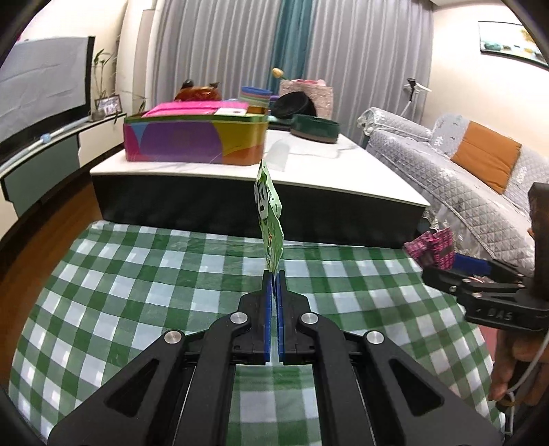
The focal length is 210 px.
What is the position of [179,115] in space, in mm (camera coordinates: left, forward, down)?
(134, 249, -153)

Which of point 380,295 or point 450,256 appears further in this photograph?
point 380,295

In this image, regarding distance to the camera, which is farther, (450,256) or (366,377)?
(450,256)

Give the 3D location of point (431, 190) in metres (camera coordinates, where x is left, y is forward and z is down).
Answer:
(-0.756, 0.807, -0.159)

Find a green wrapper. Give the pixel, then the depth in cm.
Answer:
(269, 219), 12.9 cm

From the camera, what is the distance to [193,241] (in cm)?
29.5

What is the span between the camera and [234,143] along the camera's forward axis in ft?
0.908

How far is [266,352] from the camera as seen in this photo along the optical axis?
0.065 m

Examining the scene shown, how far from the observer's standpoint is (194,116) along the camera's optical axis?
0.251m

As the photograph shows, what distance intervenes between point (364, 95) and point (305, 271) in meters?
2.180

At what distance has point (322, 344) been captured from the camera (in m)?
0.064

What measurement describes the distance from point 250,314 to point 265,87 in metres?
2.076

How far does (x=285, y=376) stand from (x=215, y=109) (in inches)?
15.81

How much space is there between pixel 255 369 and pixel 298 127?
0.547 meters

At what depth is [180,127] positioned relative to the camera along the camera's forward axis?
0.845 ft

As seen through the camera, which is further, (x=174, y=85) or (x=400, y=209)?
(x=174, y=85)

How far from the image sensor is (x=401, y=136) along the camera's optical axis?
135.7 cm

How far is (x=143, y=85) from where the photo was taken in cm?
123.1
